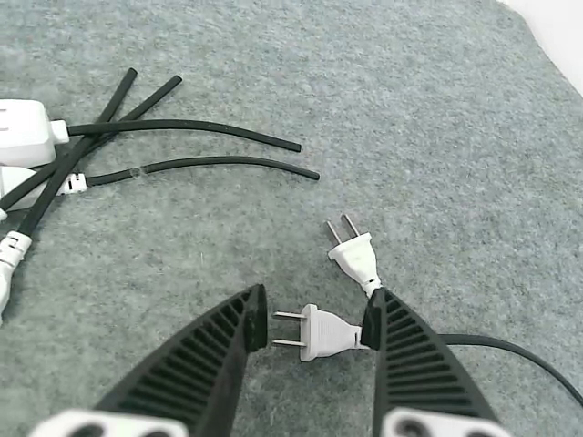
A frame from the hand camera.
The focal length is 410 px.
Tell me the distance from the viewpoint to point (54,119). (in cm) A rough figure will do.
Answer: 22 centimetres.
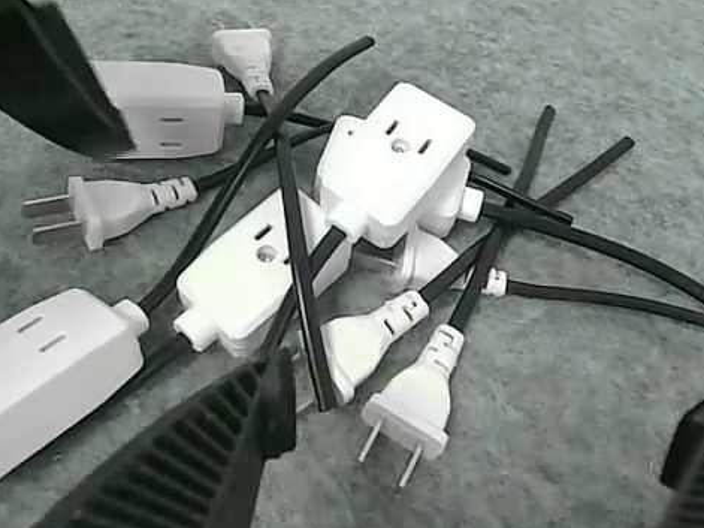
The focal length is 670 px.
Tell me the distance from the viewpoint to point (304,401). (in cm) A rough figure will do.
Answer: 20 centimetres.
